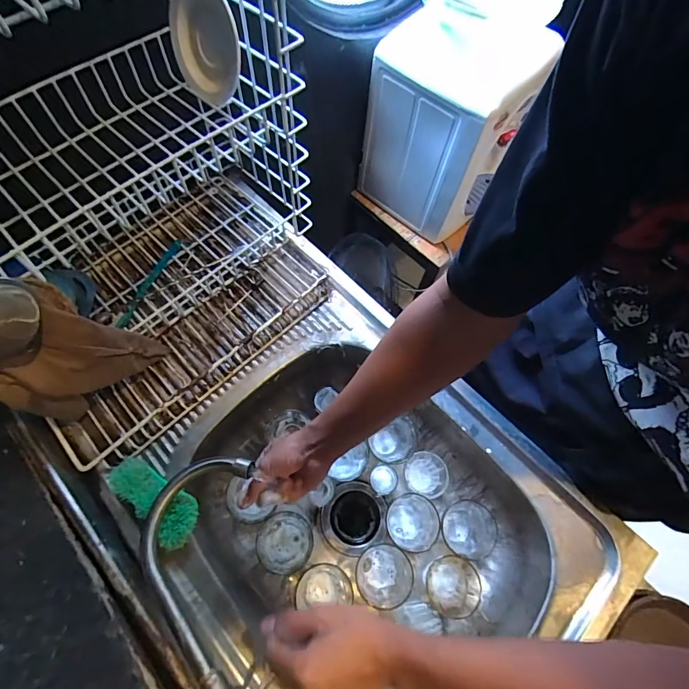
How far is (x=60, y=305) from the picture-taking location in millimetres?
408

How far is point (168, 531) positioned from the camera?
18.71 inches

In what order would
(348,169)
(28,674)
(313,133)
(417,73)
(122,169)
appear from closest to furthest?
1. (28,674)
2. (122,169)
3. (417,73)
4. (313,133)
5. (348,169)

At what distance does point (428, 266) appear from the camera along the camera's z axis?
1143 millimetres

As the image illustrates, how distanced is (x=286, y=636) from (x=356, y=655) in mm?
70

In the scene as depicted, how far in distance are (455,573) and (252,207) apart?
684 millimetres

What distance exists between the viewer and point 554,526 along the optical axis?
1.798 ft

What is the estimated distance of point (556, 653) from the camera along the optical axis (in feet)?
1.093

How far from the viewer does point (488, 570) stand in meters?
0.623

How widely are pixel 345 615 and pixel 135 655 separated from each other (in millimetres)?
208

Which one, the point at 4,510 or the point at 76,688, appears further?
the point at 4,510

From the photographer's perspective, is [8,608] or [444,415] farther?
[444,415]

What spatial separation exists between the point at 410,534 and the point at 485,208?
20.15 inches

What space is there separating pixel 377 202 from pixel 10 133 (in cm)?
86.9

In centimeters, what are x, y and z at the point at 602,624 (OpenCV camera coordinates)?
(30.6, 33.3, 49.7)

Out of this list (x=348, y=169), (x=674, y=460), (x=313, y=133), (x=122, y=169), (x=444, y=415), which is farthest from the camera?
(x=348, y=169)

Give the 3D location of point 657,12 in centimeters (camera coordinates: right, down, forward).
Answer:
(13.5, -14.4, 17.5)

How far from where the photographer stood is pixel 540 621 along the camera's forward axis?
502 mm

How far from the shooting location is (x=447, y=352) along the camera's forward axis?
1.233ft

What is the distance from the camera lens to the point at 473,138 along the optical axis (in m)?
0.834

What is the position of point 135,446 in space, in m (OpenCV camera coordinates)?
(-0.287, 0.139, 0.538)

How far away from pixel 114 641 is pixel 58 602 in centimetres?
6.6

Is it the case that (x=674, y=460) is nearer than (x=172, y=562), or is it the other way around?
(x=674, y=460)
